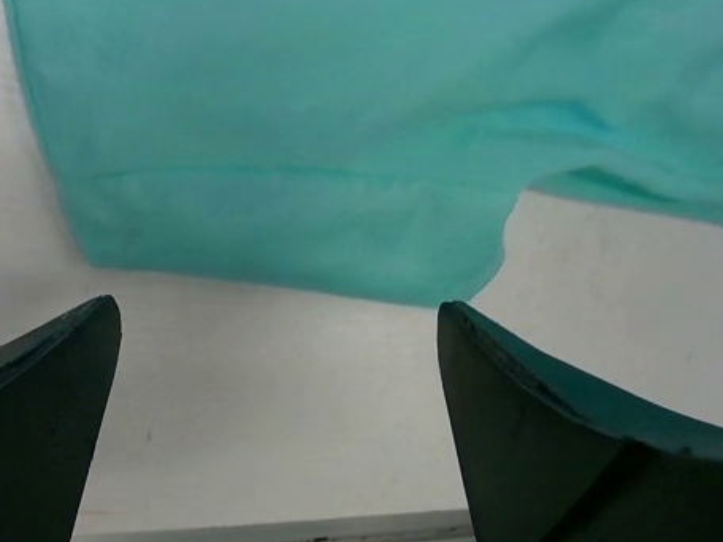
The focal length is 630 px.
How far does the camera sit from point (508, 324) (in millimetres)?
328

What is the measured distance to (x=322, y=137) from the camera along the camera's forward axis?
252 mm

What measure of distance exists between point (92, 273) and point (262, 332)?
0.241 ft

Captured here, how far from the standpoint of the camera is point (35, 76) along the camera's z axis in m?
0.194

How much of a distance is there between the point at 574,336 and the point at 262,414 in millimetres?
183

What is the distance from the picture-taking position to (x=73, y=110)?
201 millimetres

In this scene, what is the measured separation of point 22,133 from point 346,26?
0.128 metres

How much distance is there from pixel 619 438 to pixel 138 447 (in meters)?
0.212

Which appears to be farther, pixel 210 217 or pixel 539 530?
pixel 210 217

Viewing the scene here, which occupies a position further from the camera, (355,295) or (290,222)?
(355,295)

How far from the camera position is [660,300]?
386 mm

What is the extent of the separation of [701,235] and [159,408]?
0.329 meters

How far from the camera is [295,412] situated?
0.276 meters

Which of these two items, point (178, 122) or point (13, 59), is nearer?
point (13, 59)

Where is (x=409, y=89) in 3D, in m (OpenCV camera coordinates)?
(0.020, -0.077, 0.262)

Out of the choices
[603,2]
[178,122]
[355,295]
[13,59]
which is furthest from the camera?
[603,2]

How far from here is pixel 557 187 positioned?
318 mm

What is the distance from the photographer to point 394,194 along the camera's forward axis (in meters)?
0.272

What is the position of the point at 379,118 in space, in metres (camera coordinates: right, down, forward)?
(0.007, -0.064, 0.260)

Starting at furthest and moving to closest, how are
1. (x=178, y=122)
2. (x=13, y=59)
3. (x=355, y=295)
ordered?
(x=355, y=295)
(x=178, y=122)
(x=13, y=59)

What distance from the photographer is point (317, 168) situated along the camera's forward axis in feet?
0.834

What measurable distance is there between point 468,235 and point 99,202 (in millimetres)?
163

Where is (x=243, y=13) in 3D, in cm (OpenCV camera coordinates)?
(-4.4, -9.6, 22.5)
